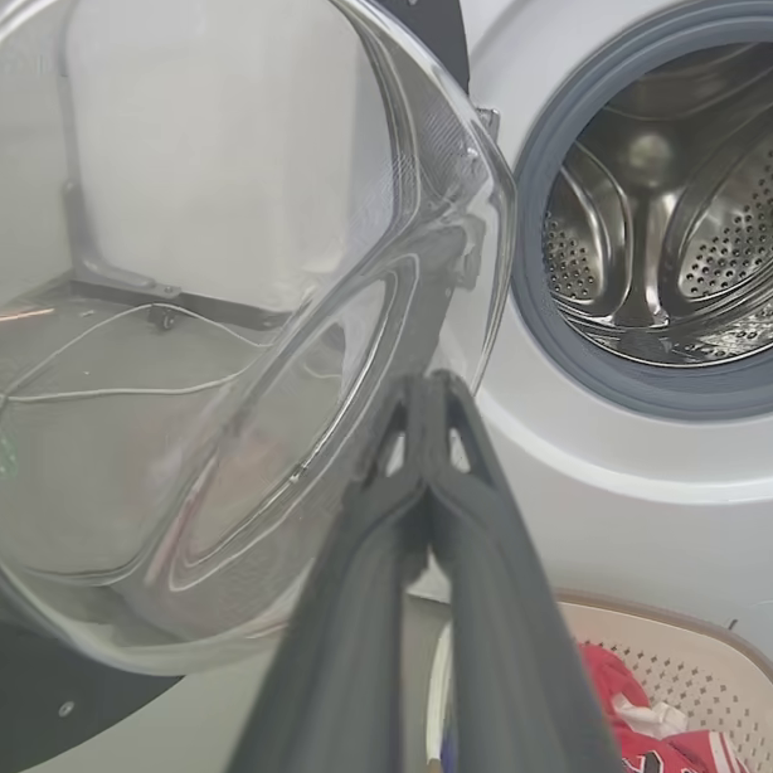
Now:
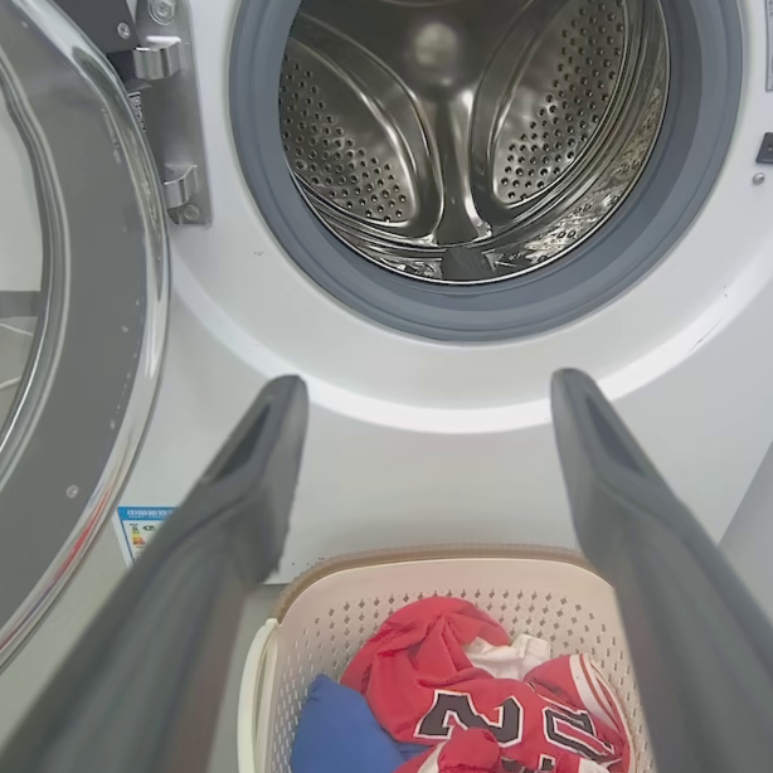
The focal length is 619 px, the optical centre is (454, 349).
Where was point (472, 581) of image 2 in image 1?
[619, 636]
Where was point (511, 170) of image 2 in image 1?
[698, 268]
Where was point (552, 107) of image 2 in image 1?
[747, 217]
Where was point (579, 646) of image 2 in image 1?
[718, 726]
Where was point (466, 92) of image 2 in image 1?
[669, 195]
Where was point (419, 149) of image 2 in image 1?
[616, 238]
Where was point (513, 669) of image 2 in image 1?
[651, 730]
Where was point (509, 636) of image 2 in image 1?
[649, 700]
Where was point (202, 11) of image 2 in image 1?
[508, 126]
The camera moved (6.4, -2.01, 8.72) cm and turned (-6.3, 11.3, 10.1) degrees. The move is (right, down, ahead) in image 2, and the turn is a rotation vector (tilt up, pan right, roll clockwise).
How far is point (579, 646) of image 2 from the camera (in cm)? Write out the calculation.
Same point in image 1: (718, 726)
Lens distortion: too large to triangulate
Estimated depth ≈ 56.1 cm
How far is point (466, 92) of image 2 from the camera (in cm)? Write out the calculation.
Same point in image 1: (669, 195)
Lens distortion: small
Corrected for the turn = (669, 195) rotated by (6.3, -11.3, -10.1) degrees = (510, 104)
Parallax in x = 510 − 466 = 44 px
Pixels from centre = 510 − 454 = 56 px
Depth = (focal length × move right − pixels from centre × move ahead) ÷ parallax = (619 × 6.4 − 56 × 8.72) ÷ 44 = (3961.6 − 488.32) ÷ 44 = 3473.28 ÷ 44 = 78.9 cm
